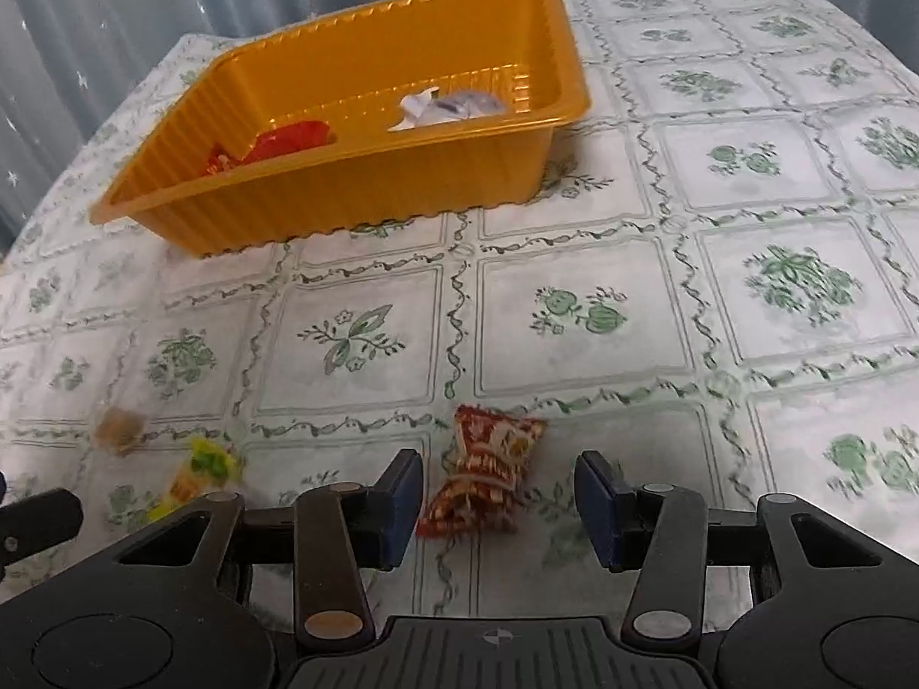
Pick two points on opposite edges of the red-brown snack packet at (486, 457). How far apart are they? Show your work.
Physical size ≈ 4.5 cm
Opposite edges: (462, 533), (502, 411)
Size in the image = √((502 − 462)² + (533 − 411)²) = 128 px
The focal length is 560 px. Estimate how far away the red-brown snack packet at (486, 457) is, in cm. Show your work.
Distance = focal length × physical size / size in the image = 560 × 4.5 / 128 = 19.7 cm
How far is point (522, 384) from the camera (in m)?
0.21
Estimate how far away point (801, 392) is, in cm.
18.4
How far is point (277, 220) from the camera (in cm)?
27.8
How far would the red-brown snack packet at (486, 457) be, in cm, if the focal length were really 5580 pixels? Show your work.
Distance = focal length × physical size / size in the image = 5580 × 4.5 / 128 = 196.2 cm
